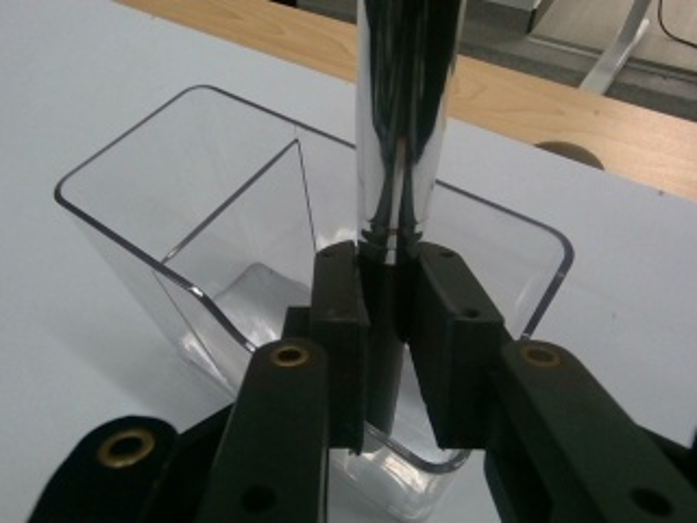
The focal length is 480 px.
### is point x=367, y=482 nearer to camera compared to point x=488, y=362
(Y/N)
N

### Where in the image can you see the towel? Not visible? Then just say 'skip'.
skip

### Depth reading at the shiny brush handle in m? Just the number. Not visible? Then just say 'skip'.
0.075

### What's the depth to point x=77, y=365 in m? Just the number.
0.211

